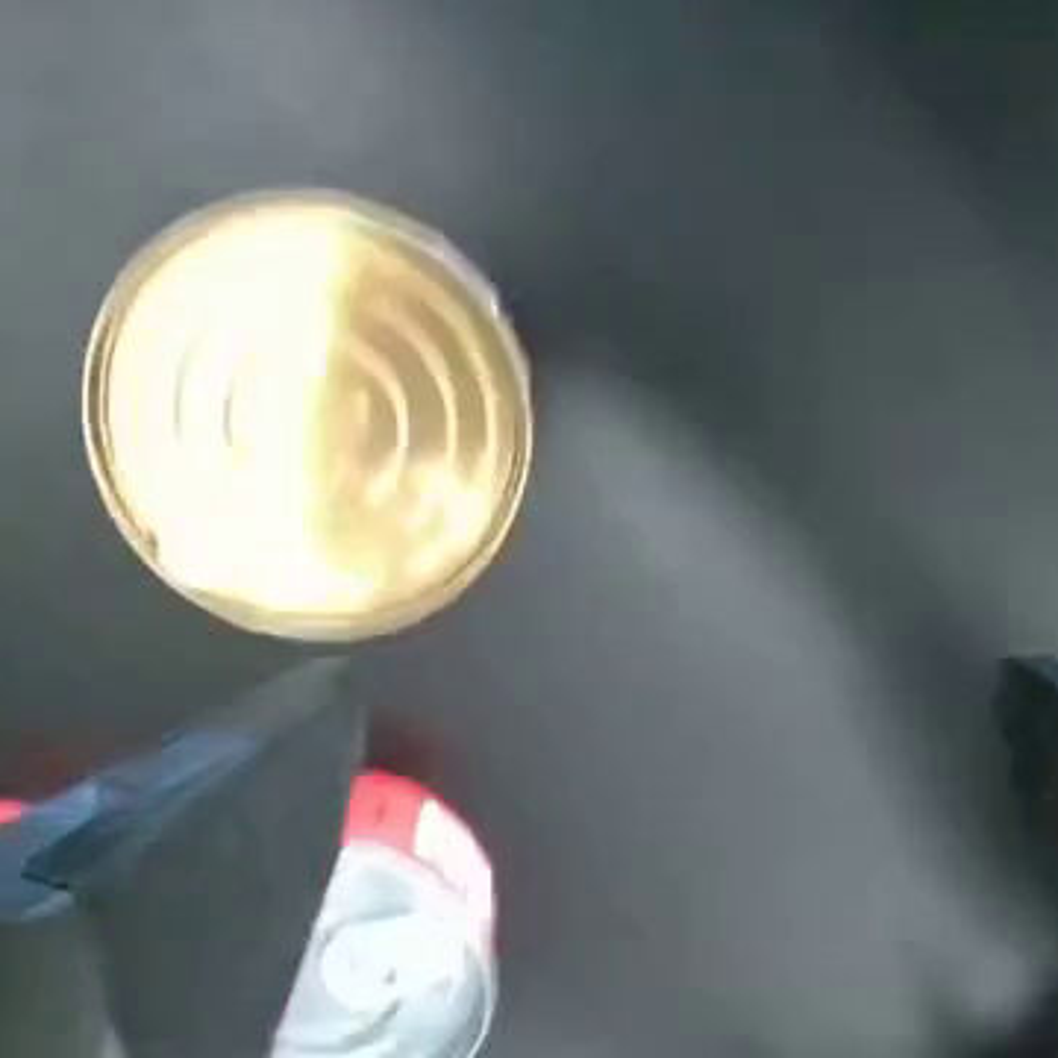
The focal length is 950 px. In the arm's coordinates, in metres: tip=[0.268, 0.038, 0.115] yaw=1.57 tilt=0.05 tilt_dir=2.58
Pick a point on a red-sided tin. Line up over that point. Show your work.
Red-sided tin: pixel (395, 927)
Going straight down, the gripper lands at: (625, 447)
Gap right in the picture ≈ -0.057 m
Gap up in the picture ≈ -0.112 m
Picture right, in the arm's axes = (cos(yaw), sin(yaw)) = (cos(1.57), sin(1.57)) = (0.001, 1.000)
Picture up, in the arm's axes = (-sin(yaw), cos(yaw)) = (-1.000, 0.001)
Move = gap right × picture right + gap up × picture up = -0.057 × (0.001, 1.000) + (-0.112) × (-1.000, 0.001) = (0.112, -0.057) m
New position = tip + move = (0.268, 0.038) + (0.112, -0.057) = (0.380, -0.019) m
Distance to move = √(0.112² + (-0.057)²) = 0.126 m
Lined up before the move (within 0.02 m)? 0.126 ≥ 0.02, so no
